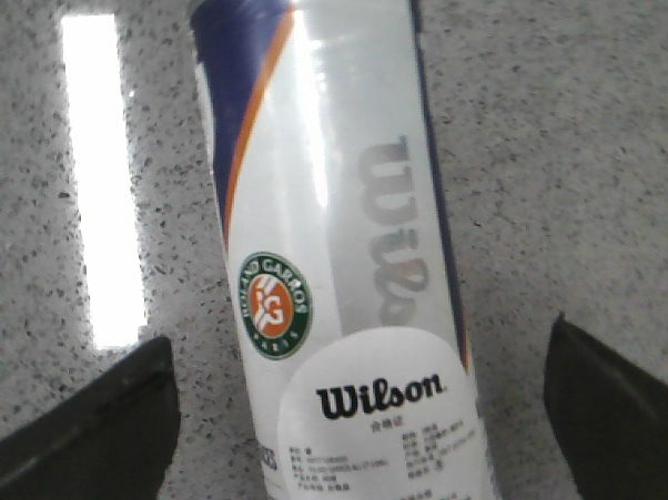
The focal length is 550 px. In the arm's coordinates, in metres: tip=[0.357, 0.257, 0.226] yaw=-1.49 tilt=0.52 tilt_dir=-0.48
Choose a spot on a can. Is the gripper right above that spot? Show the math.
Can: at (353, 344)
Spot straight below the gripper: (330, 349)
Error right in the picture ≈ 0.006 m
Error up in the picture ≈ 0.001 m
Picture right, in the arm's axes = (cos(yaw), sin(yaw)) = (cos(-1.49), sin(-1.49)) = (0.081, -0.997)
Picture up, in the arm's axes = (-sin(yaw), cos(yaw)) = (0.997, 0.081)
Move = error right * picture right + error up * picture up = 0.006 * (0.081, -0.997) + 0.001 * (0.997, 0.081) = (0.001, -0.006) m
New position = tip + move = (0.357, 0.257) + (0.001, -0.006) = (0.358, 0.251) m
Length of the move = sqrt(0.001^2 + (-0.006)^2) = 0.006 m
Lined up (within 0.02 m)? 0.006 < 0.02, so yes
